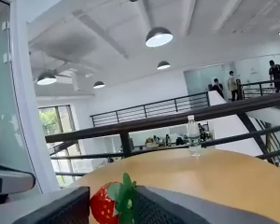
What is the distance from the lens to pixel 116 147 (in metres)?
6.73

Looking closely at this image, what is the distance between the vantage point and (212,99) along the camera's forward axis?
5330 millimetres

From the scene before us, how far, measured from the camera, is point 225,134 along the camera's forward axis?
14.064 feet

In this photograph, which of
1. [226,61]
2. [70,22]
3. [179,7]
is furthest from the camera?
[226,61]

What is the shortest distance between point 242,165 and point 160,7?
4.63 meters

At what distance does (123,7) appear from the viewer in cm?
326.6

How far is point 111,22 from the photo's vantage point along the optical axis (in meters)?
3.73

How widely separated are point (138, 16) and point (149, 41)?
2029mm

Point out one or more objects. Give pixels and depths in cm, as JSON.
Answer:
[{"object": "red strawberry", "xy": [103, 206], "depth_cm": 9.3}]

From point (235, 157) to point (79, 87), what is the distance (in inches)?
182.14

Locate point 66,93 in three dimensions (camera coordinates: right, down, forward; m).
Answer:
(-3.088, -0.802, 5.420)

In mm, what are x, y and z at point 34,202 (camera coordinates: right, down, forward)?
(-58, 53, 57)

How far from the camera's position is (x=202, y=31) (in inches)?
220.12

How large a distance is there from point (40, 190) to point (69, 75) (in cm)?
419.3

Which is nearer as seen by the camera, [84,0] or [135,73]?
[84,0]

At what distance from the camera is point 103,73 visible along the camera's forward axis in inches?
250.81

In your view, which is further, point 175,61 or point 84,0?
point 175,61

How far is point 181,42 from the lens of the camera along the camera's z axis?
5842 mm
